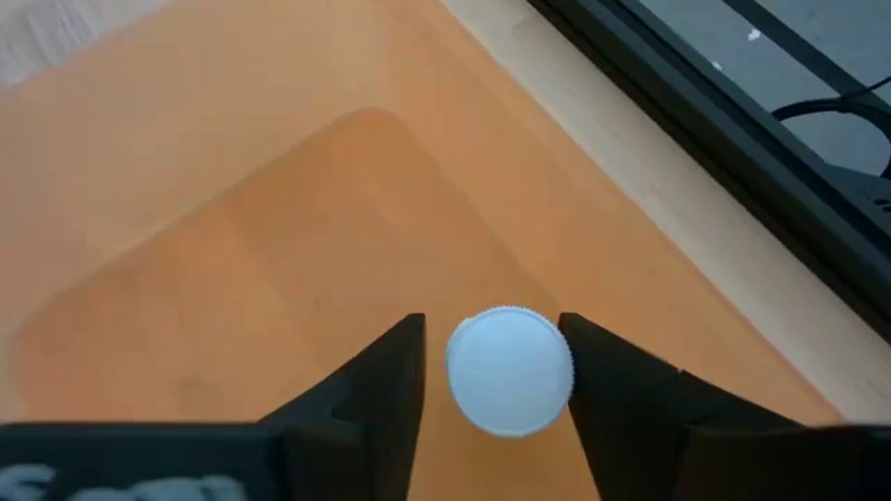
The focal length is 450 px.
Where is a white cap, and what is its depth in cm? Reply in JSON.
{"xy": [508, 356], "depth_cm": 9.1}
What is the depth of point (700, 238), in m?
0.162
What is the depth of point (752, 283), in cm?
15.7
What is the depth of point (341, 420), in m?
0.058
